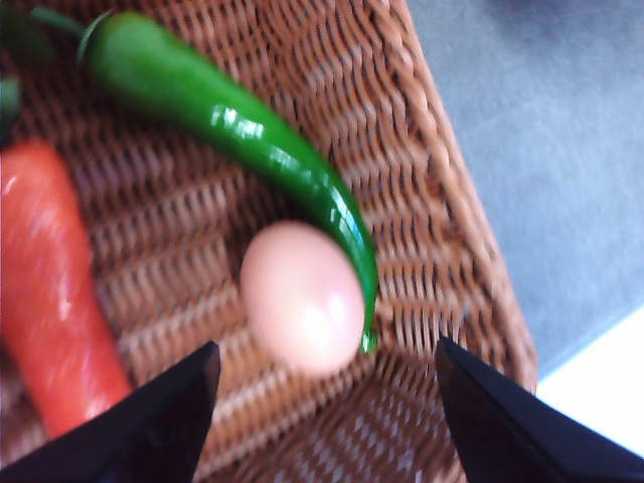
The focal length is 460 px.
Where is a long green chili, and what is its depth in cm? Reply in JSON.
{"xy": [253, 141], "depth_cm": 16.6}
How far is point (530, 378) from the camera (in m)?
0.188
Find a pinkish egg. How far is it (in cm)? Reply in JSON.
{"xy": [303, 296], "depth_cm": 16.5}
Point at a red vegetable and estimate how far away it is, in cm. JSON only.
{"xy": [50, 292], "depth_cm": 14.6}
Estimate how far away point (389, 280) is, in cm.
20.9
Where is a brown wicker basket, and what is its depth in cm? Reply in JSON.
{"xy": [443, 231], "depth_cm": 18.3}
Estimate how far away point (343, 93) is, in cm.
18.5
